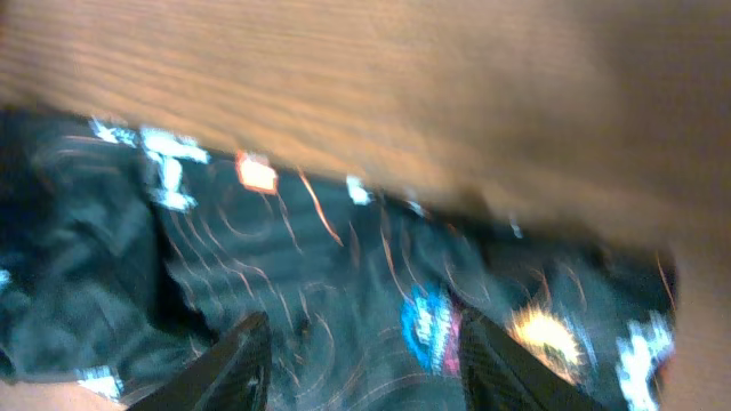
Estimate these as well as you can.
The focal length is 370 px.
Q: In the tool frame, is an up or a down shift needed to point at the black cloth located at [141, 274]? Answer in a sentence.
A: In the gripper's frame, the vertical direction toward the black cloth located at [141, 274] is down.
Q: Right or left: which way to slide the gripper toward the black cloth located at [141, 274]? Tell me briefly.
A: Left for the black cloth located at [141, 274].
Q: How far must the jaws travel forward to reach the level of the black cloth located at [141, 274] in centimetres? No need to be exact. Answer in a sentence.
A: The black cloth located at [141, 274] is 13 cm ahead.
